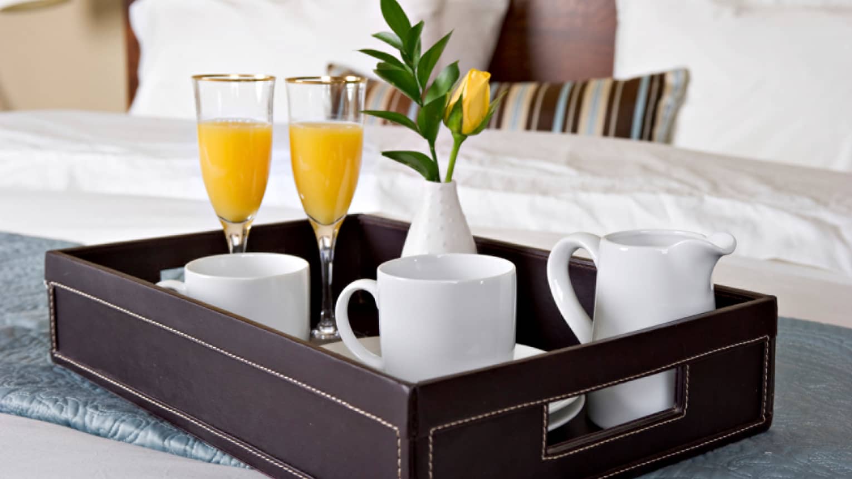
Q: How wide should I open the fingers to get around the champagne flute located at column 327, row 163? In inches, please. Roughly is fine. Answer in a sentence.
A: I'd estimate 2 inches.
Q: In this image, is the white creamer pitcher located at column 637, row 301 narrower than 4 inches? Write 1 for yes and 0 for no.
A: 0
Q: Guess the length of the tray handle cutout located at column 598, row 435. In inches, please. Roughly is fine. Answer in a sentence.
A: It measures roughly 4 inches.
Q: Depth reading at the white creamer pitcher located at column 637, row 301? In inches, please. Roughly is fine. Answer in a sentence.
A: The camera is 36 inches from the white creamer pitcher located at column 637, row 301.
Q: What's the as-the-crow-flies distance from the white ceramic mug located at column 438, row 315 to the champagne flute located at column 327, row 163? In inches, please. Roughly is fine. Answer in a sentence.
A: The distance is about 12 inches.
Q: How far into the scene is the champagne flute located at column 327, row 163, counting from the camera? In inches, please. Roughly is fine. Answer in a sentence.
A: I'd estimate 45 inches.
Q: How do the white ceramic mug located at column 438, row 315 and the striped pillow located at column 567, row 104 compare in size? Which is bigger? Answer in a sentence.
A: bigger is the striped pillow
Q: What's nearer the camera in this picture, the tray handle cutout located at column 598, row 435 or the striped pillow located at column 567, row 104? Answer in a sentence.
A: The tray handle cutout is closest.
